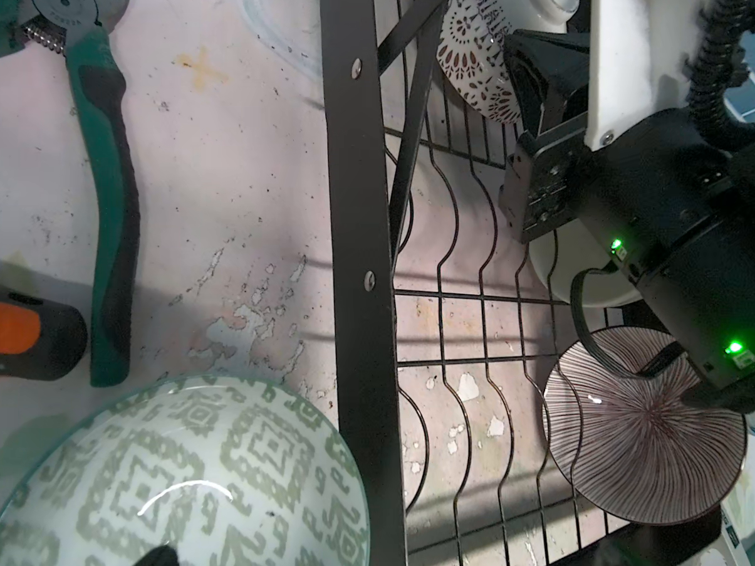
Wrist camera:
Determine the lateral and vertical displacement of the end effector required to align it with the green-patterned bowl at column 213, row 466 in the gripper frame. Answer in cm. left 7.1cm, down 4.6cm
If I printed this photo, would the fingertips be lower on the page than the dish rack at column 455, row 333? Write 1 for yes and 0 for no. 1
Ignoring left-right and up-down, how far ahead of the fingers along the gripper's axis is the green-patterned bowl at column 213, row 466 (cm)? 7.4cm
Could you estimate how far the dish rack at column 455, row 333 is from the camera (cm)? 28.0cm
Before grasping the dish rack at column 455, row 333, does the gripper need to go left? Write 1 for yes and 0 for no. 0
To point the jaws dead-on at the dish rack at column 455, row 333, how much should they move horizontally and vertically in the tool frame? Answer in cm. right 5.1cm, down 4.8cm
